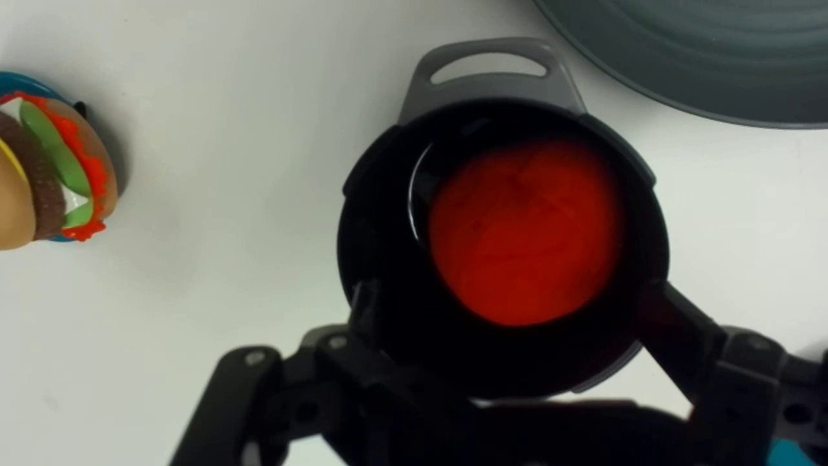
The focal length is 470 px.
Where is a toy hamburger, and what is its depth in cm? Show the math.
Position in the image: (59, 186)
Edge pixels: (58, 96), (58, 240)
Apparent size = 240 - 96 = 144 px
Physical size ≈ 7.3 cm
Distance = focal length * physical size / apparent size = 470 * 7.3 / 144 = 23.8 cm
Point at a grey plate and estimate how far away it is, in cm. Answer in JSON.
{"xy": [726, 57], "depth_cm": 18.9}
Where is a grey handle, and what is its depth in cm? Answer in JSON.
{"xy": [550, 89], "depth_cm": 14.5}
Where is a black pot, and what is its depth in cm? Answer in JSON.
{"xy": [455, 338], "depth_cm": 19.8}
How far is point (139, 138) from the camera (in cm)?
26.1
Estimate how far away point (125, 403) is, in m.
0.34
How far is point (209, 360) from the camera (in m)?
0.31
